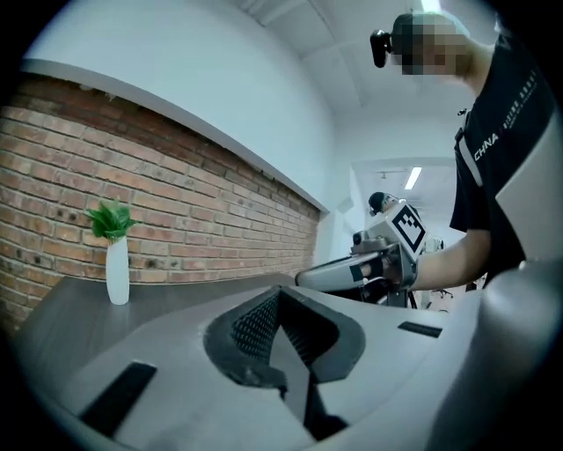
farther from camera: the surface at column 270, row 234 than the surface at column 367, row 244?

yep

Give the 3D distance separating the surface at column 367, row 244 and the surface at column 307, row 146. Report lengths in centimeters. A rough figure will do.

114

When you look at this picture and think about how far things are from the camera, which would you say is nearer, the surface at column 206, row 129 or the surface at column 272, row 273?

surface at column 206, row 129

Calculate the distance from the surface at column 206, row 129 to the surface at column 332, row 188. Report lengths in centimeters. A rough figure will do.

147

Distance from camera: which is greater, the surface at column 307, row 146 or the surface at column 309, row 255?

surface at column 309, row 255

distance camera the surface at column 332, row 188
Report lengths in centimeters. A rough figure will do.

157

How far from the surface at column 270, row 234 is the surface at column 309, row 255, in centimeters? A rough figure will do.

72

